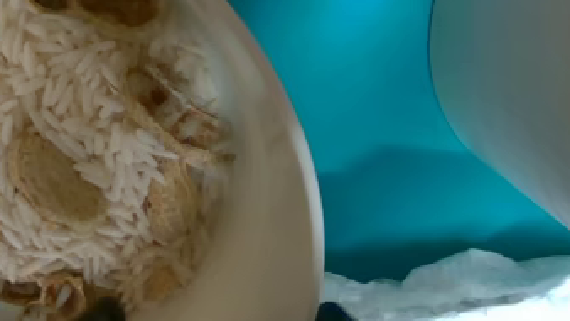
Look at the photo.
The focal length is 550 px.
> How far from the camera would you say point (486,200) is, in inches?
About 5.1 inches.
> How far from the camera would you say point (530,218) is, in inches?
About 5.2 inches.
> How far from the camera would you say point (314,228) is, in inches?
About 3.3 inches.
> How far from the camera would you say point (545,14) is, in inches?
About 3.1 inches.
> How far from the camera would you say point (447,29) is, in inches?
About 4.1 inches.
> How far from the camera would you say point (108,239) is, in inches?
About 4.6 inches.
